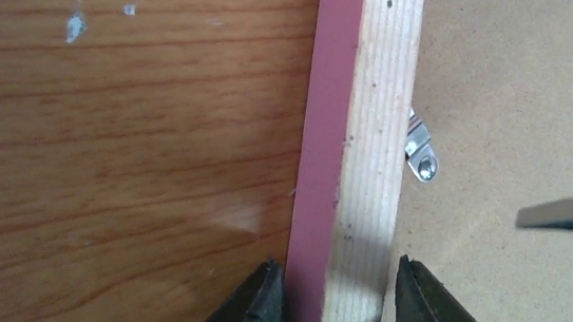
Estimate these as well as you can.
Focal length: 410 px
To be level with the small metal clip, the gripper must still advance 2.4cm.
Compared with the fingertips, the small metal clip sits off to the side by 2.1cm to the right.
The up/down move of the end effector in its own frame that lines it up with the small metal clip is 2.1cm up.
